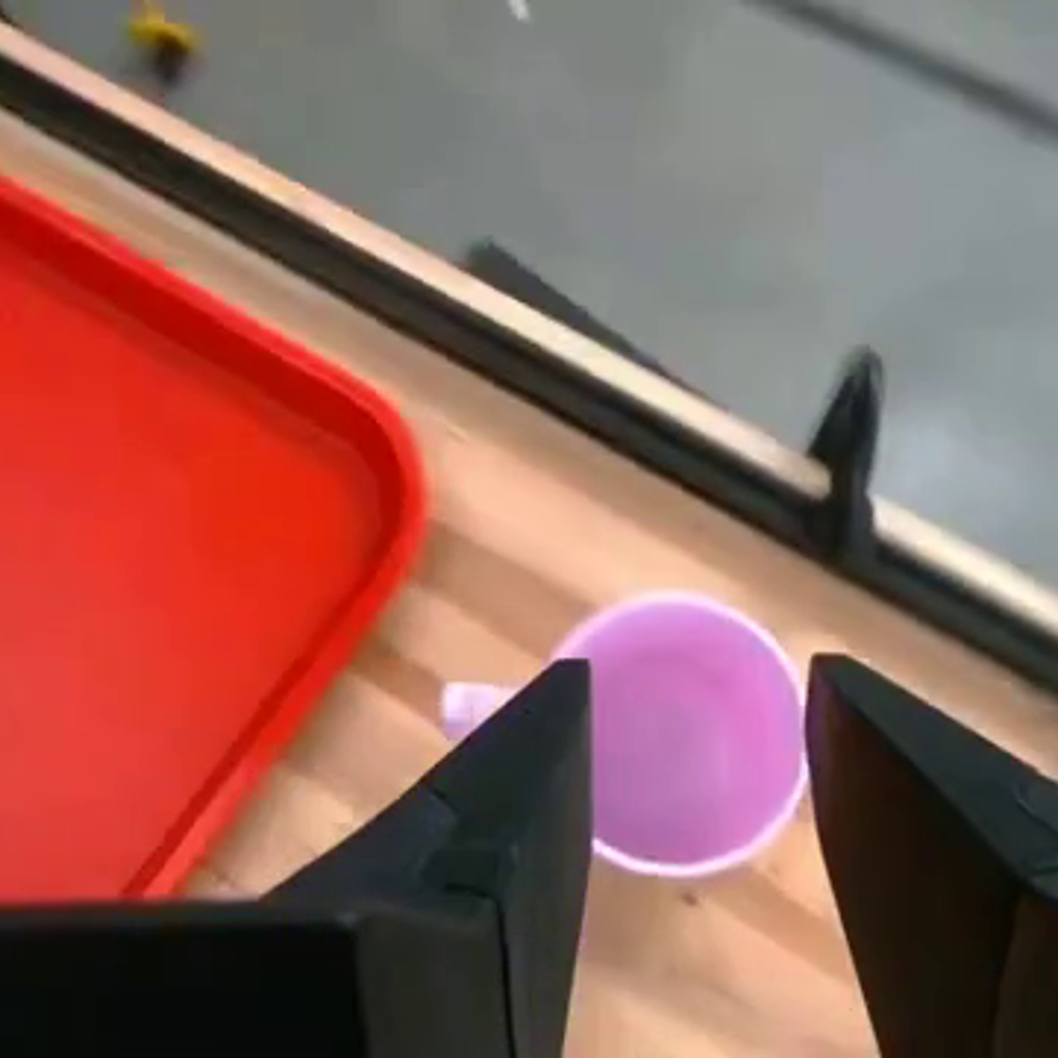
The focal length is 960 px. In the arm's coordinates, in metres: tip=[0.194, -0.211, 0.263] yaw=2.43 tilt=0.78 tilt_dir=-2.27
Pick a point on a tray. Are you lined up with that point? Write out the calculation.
Tray: pixel (36, 504)
Going straight down, the gripper lands at: (638, 879)
Error right in the image ≈ -0.260 m
Error up in the image ≈ 0.150 m
Image right, in the arm's axes = (cos(yaw), sin(yaw)) = (cos(2.43), sin(2.43)) = (-0.757, 0.653)
Image up, in the arm's axes = (-sin(yaw), cos(yaw)) = (-0.653, -0.757)
Move = error right * image right + error up * image up = -0.260 * (-0.757, 0.653) + 0.150 * (-0.653, -0.757) = (0.099, -0.283) m
New position = tip + move = (0.194, -0.211) + (0.099, -0.283) = (0.293, -0.494) m
Distance to move = sqrt(0.099^2 + (-0.283)^2) = 0.300 m
Lined up (within 0.02 m)? 0.300 >= 0.02, so no
